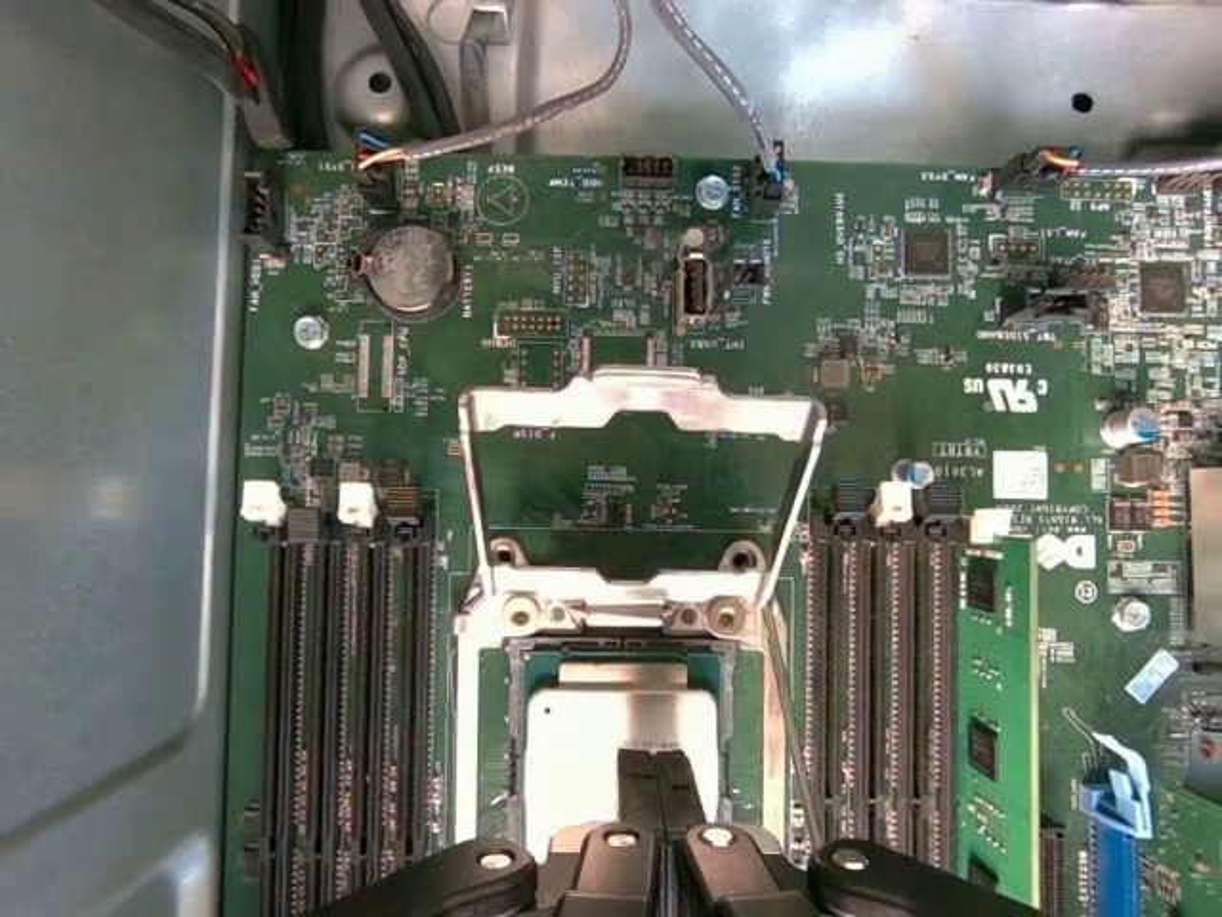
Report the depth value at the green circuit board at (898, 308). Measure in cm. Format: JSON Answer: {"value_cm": 18}
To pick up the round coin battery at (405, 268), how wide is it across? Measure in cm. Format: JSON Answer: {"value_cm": 2}
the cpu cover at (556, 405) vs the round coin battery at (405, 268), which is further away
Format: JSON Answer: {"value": "round coin battery"}
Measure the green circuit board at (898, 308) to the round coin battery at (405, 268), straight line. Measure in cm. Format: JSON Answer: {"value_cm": 12}
